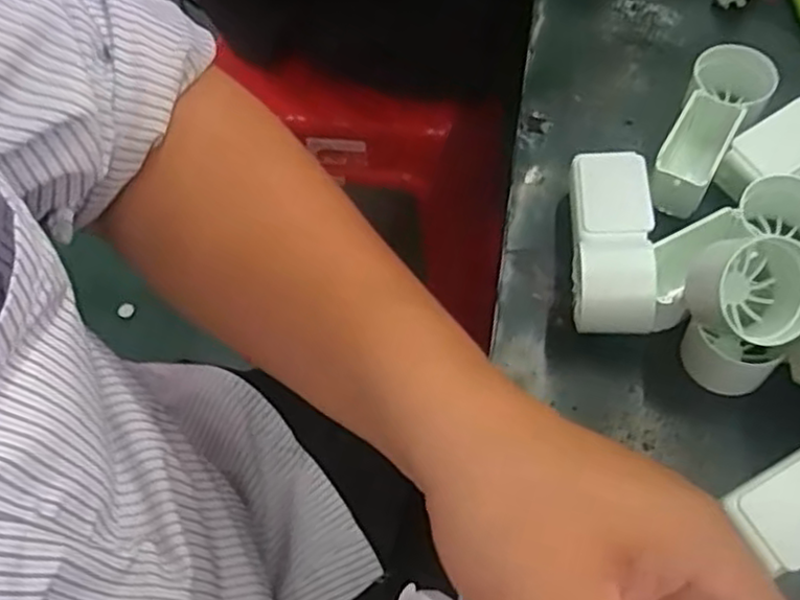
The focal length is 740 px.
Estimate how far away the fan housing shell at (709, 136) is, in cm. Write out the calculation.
Edges: (761, 52), (655, 210)
Physical size: about 9.4 cm
Apparent size = sqrt((761 - 655)^2 + (210 - 52)^2) = 190 px
Depth = focal length * physical size / apparent size = 740 * 9.4 / 190 = 36.6 cm
